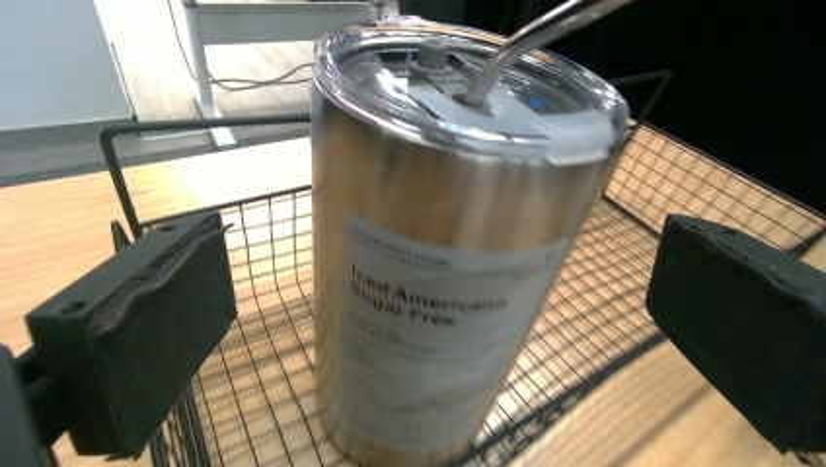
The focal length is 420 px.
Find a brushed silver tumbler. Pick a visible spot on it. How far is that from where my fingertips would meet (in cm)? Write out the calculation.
Where the fingertips would meet: at (450, 241), depth: about 11.2 cm
Brushed silver tumbler: at (456, 185), depth: about 9.5 cm
Ahead = object depth - fingertip depth = 9.5 - 11.2 = -1.7 cm
Right of the fingertips: about 0.0 cm
Down from the fingertips: about -1.3 cm
Straight-line distance = sqrt(ahead^2 + right^2 + down^2) = sqrt((-1.7)^2 + 0.0^2 + (-1.3)^2) = 2.1 cm
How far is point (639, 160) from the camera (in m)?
0.458
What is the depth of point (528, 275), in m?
0.118
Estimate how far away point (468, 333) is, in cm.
12.7
